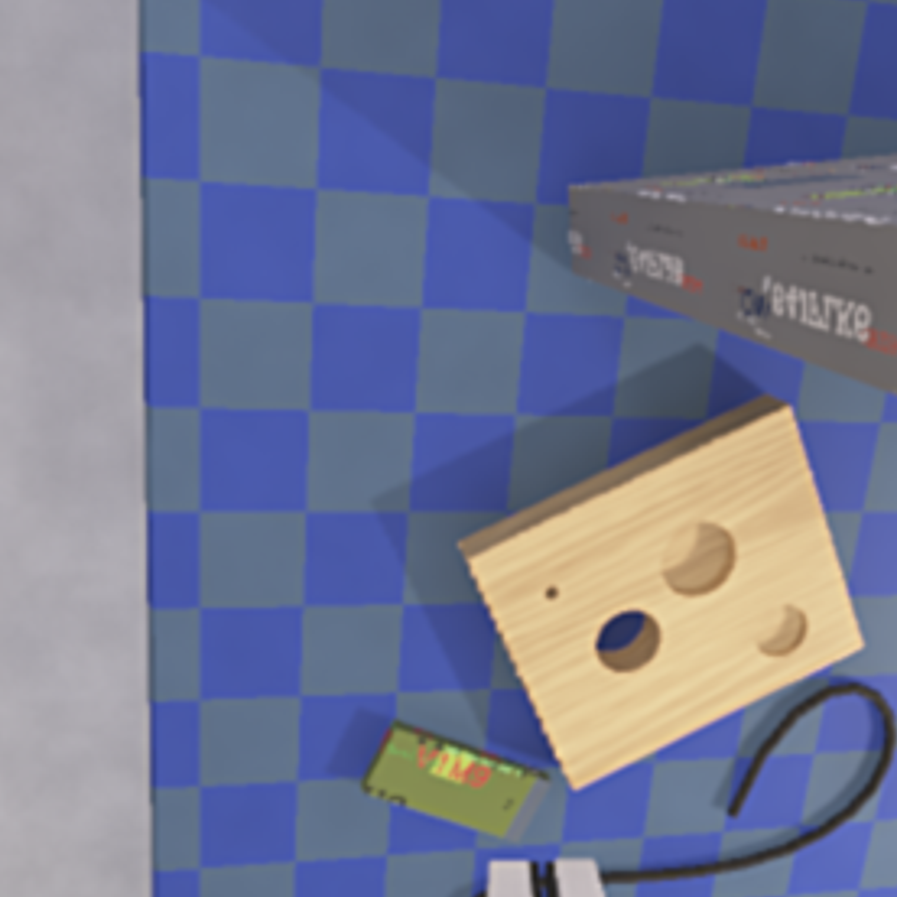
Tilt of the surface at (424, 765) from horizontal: 0°
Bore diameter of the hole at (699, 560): 3 centimetres
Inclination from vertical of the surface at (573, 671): 90°
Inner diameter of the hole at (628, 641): 2 centimetres
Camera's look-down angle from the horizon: 70°
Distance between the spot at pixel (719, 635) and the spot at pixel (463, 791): 10 centimetres
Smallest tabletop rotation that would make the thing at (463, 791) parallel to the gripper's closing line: 29°
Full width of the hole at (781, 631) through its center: 2 centimetres
